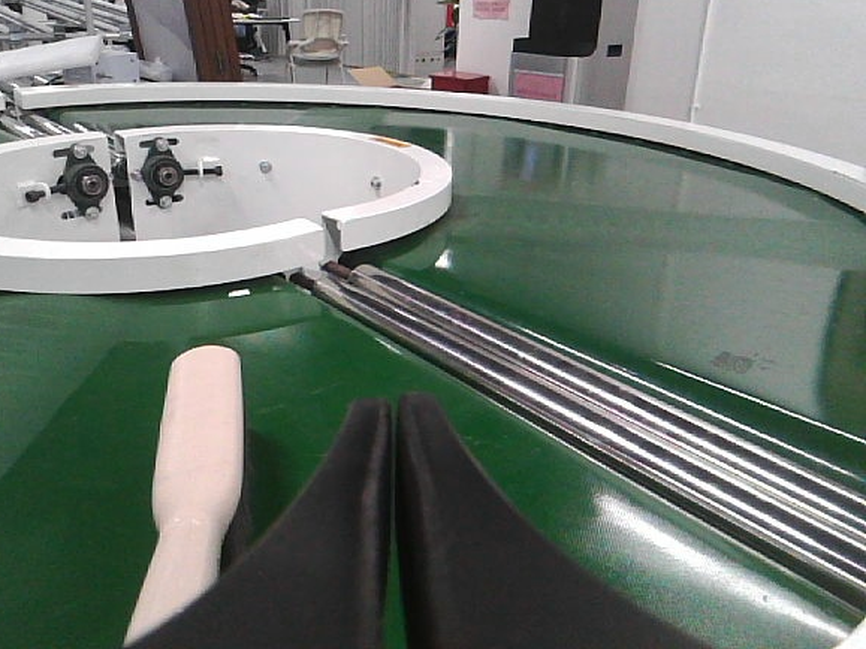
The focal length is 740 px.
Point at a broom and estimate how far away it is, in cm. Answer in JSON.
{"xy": [196, 446], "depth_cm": 32.6}
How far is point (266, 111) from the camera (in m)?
1.591
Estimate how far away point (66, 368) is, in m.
0.507
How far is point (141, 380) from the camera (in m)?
0.493
